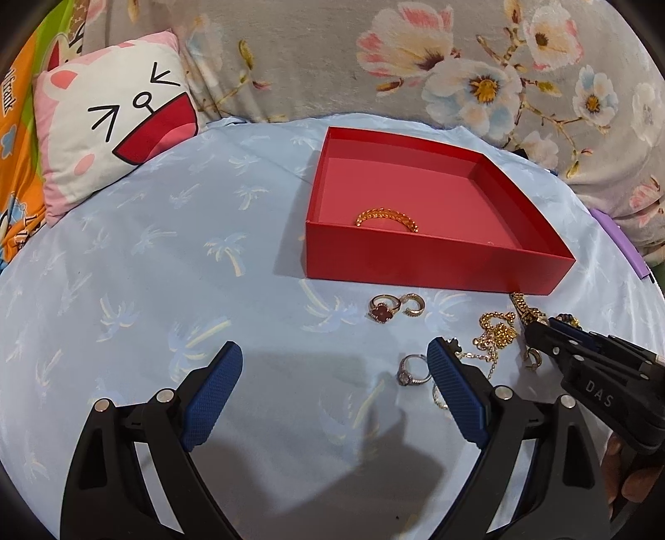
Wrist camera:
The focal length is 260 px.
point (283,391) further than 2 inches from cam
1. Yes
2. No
1. Yes

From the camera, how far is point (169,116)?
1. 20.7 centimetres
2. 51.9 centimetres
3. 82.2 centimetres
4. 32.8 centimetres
4. 32.8 centimetres

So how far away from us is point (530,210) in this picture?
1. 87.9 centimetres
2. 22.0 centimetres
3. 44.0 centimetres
2. 22.0 centimetres

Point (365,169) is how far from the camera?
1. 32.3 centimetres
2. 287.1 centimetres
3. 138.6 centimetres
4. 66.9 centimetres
1. 32.3 centimetres

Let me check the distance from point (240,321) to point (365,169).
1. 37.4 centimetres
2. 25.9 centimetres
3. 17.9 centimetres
2. 25.9 centimetres

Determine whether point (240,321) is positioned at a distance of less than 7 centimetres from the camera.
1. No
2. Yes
1. No

